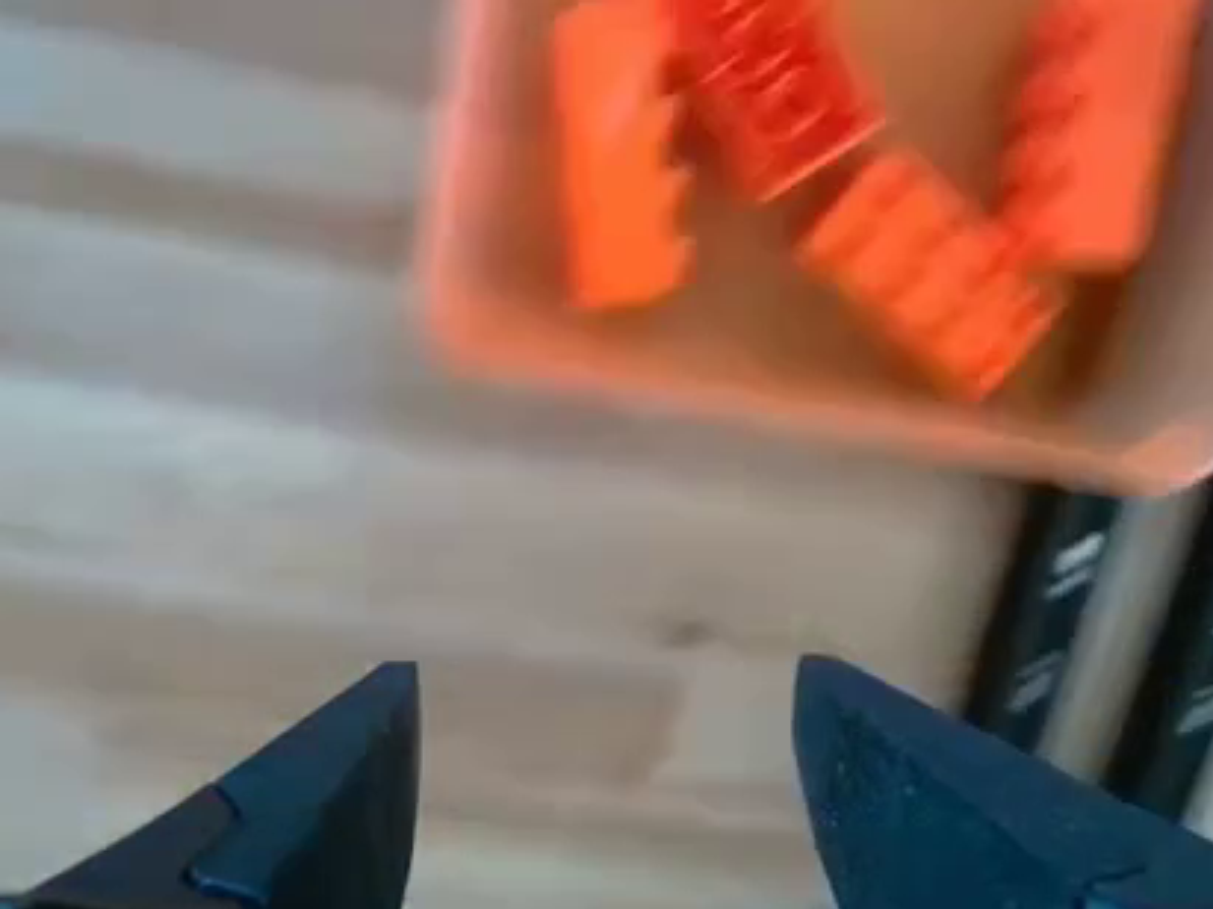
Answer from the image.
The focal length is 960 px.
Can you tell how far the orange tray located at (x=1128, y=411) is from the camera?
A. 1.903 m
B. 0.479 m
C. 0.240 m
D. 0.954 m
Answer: C.
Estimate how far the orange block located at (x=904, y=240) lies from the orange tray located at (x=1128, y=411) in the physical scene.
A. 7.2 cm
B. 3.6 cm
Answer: A.
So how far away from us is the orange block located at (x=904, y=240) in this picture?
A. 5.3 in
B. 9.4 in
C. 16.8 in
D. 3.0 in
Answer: B.
